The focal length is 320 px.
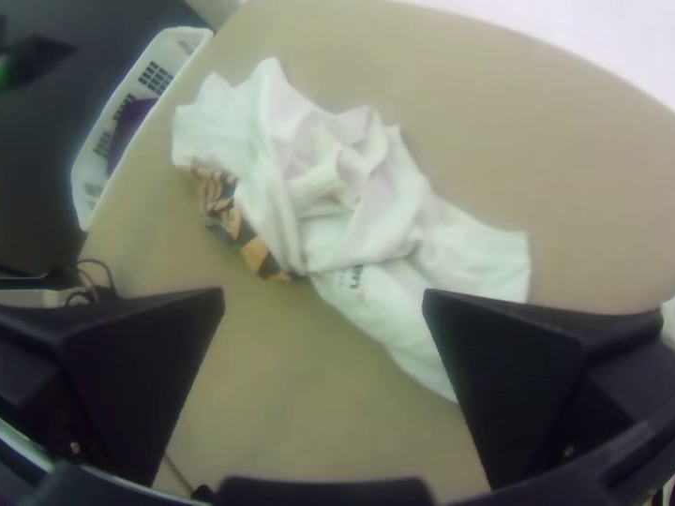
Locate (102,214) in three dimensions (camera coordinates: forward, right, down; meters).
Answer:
(0.568, -0.516, -0.070)

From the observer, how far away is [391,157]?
0.308 metres

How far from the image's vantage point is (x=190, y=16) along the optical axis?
1147mm

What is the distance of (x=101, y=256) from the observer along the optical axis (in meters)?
0.533

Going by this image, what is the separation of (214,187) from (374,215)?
221 millimetres

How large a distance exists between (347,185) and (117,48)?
1.420 meters

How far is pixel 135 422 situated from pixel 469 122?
1.161ft

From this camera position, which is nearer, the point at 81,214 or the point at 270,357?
the point at 270,357

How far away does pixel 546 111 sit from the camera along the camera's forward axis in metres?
0.265

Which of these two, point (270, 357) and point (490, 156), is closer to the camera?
point (490, 156)

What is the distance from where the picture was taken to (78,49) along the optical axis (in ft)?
2.626

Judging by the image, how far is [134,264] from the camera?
1.557 ft

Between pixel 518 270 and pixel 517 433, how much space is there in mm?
195

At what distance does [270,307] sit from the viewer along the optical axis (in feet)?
1.151

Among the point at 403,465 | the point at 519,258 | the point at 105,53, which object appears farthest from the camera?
the point at 105,53

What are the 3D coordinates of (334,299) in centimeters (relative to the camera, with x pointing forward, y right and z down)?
(30.3, -0.3, 4.4)

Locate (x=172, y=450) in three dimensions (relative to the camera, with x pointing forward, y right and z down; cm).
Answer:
(36.9, -23.8, 30.5)

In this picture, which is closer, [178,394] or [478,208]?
[178,394]

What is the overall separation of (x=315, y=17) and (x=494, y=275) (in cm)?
47.8

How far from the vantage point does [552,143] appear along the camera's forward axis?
0.852 ft

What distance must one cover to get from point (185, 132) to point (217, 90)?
8.9 centimetres

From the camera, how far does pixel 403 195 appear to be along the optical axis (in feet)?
0.954

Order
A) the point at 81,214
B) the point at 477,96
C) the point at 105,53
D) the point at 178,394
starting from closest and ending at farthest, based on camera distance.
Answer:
the point at 178,394, the point at 477,96, the point at 81,214, the point at 105,53
